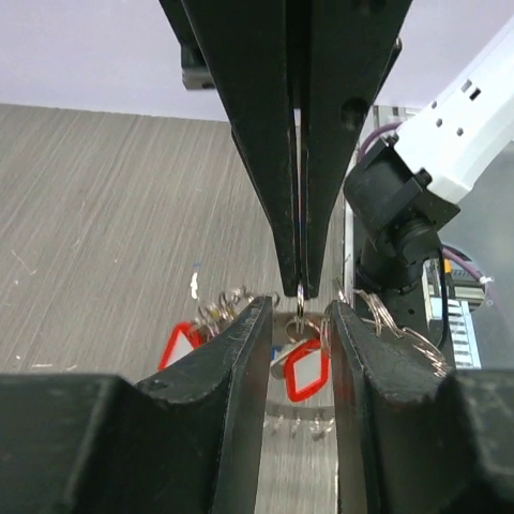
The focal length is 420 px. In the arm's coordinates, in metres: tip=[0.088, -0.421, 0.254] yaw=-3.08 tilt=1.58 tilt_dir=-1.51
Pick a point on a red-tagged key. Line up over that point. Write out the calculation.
Red-tagged key: pixel (305, 369)
Spot straight below the gripper: (297, 364)
Offset right in the image ≈ 0.004 m
Offset up in the image ≈ 0.001 m
Image right, in the arm's axes = (cos(yaw), sin(yaw)) = (cos(-3.08), sin(-3.08)) = (-0.998, -0.062)
Image up, in the arm's axes = (-sin(yaw), cos(yaw)) = (0.062, -0.998)
Move = offset right · image right + offset up · image up = 0.004 · (-0.998, -0.062) + 0.001 · (0.062, -0.998) = (-0.004, -0.001) m
Target = tip + move = (0.088, -0.421) + (-0.004, -0.001) = (0.084, -0.422) m
Distance to move = √((-0.004)² + (-0.001)²) = 0.004 m
Lined up to begin with (within 0.02 m)? 0.004 < 0.02, so yes
